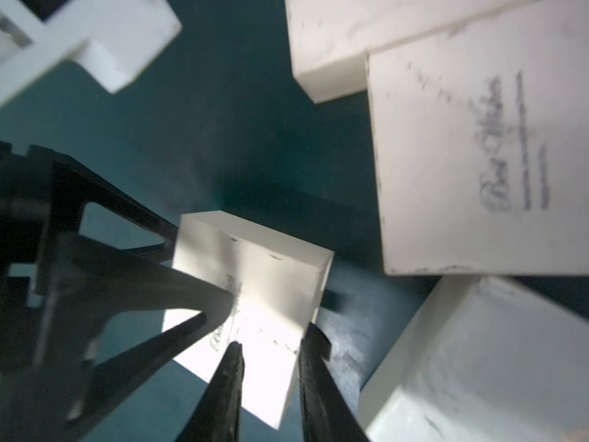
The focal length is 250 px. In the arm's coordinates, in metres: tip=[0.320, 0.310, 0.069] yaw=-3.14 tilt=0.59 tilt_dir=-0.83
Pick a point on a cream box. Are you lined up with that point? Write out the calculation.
Cream box: pixel (479, 154)
Where the gripper would land: (279, 336)
Error right in the image ≈ 0.071 m
Error up in the image ≈ 0.073 m
Image right, in the arm's axes = (cos(yaw), sin(yaw)) = (cos(-3.14), sin(-3.14)) = (-1.000, -0.002)
Image up, in the arm's axes = (-sin(yaw), cos(yaw)) = (0.002, -1.000)
Move = error right * image right + error up * image up = 0.071 * (-1.000, -0.002) + 0.073 * (0.002, -1.000) = (-0.071, -0.073) m
New position = tip + move = (0.320, 0.310) + (-0.071, -0.073) = (0.249, 0.237) m
Distance to move = sqrt((-0.071)^2 + (-0.073)^2) = 0.102 m
Lined up (within 0.02 m)? 0.102 >= 0.02, so no
